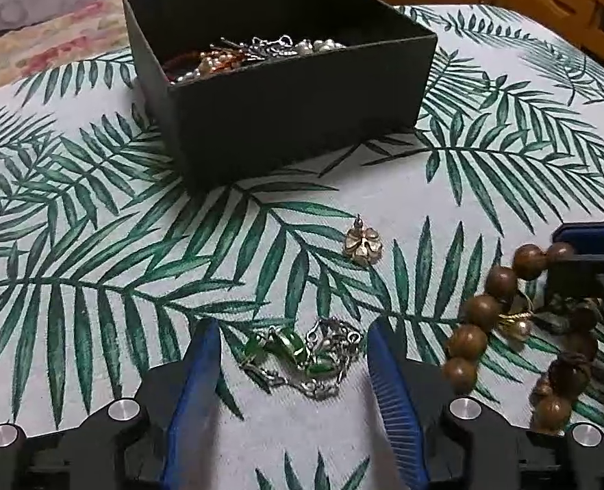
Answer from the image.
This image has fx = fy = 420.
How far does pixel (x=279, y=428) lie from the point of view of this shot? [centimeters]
The depth of pixel (x=279, y=428) is 12.3 cm.
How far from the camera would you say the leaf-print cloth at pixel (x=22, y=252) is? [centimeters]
The leaf-print cloth at pixel (x=22, y=252) sits 15.6 cm from the camera.
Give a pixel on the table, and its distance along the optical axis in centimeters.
(x=319, y=488), 11.1 cm
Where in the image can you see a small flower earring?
(x=363, y=241)
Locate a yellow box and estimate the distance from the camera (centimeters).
I can't find the yellow box in this picture.
